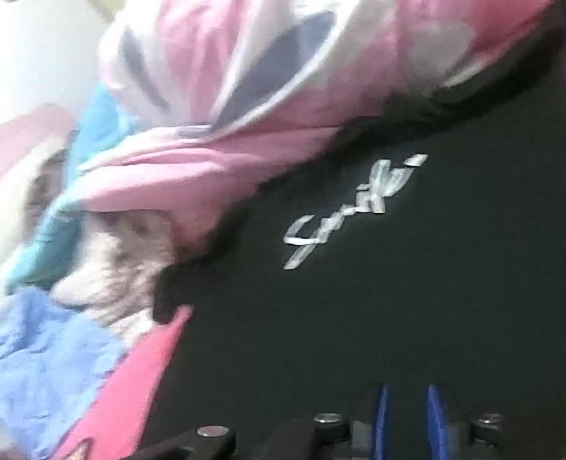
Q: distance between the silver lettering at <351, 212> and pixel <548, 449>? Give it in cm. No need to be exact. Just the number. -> 37
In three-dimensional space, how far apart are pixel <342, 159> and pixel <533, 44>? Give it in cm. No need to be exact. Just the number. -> 23
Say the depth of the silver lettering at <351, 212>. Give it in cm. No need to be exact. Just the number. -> 44
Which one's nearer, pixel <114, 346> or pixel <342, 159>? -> pixel <342, 159>
